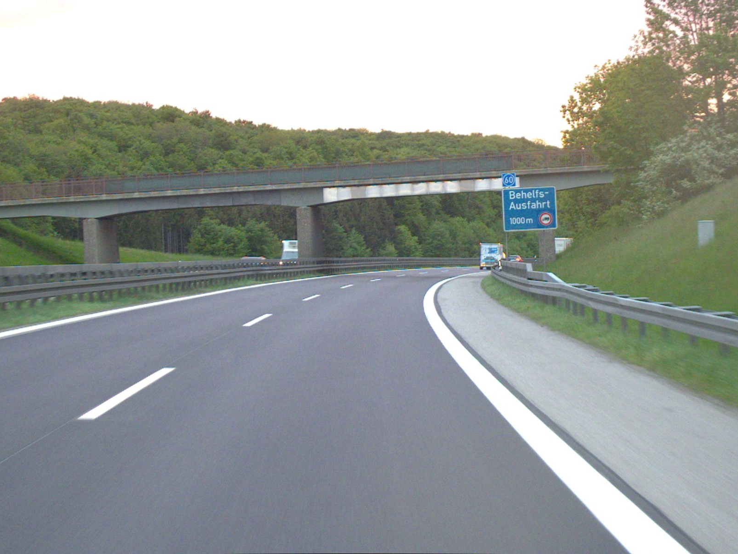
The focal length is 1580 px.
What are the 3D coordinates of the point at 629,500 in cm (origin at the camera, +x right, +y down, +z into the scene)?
(161, 137, 981)

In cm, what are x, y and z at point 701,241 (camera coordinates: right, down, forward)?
(984, -104, 4685)

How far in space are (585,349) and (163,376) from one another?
8.11 m

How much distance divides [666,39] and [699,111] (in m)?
8.67

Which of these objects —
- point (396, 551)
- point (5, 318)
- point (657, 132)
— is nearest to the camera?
point (396, 551)

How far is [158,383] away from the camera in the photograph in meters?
17.8

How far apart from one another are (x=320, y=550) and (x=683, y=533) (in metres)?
2.03

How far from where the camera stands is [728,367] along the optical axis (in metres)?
17.7

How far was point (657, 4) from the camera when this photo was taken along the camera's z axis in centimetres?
7338

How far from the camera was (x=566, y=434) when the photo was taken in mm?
13225

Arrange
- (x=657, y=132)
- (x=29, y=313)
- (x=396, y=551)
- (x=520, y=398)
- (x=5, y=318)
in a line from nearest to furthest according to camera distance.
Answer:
(x=396, y=551) → (x=520, y=398) → (x=5, y=318) → (x=29, y=313) → (x=657, y=132)

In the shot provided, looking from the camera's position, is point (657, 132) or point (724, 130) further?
point (657, 132)

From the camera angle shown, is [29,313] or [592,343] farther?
[29,313]

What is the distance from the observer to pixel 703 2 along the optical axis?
70.7 m

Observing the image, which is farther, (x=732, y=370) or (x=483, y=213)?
(x=483, y=213)

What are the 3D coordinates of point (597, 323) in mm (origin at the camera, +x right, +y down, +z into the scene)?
(4292, 864, 29741)

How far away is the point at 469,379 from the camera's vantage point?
18.8 metres

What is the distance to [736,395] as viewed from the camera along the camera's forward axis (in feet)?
52.3

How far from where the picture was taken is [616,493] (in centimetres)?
1006

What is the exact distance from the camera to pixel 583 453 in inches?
476

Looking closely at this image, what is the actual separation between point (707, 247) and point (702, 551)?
125ft

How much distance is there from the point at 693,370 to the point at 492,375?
240 centimetres

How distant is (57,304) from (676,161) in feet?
132
